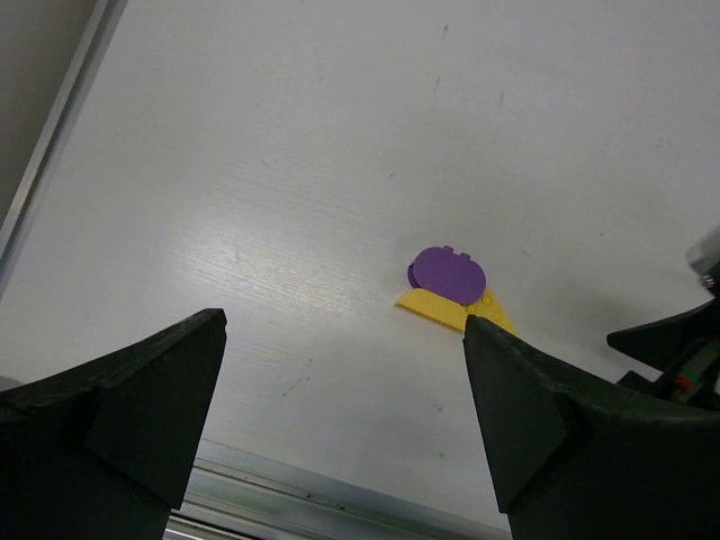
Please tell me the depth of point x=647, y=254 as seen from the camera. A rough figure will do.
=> 16 inches
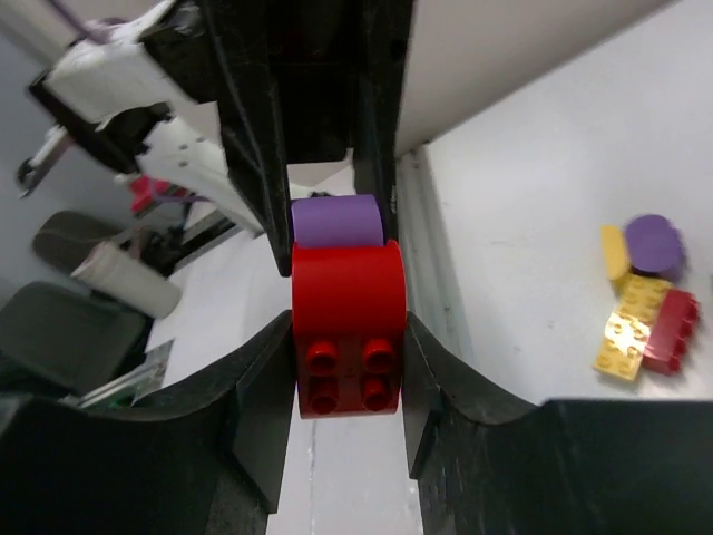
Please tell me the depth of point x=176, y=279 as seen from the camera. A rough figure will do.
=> 40 inches
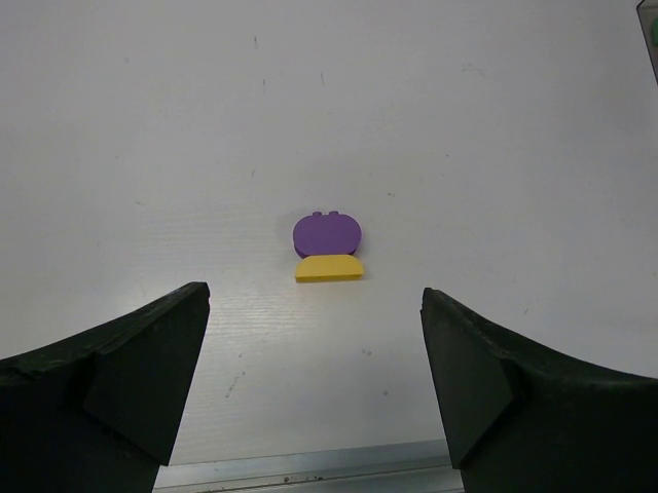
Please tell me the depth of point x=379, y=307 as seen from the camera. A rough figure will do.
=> 15 inches
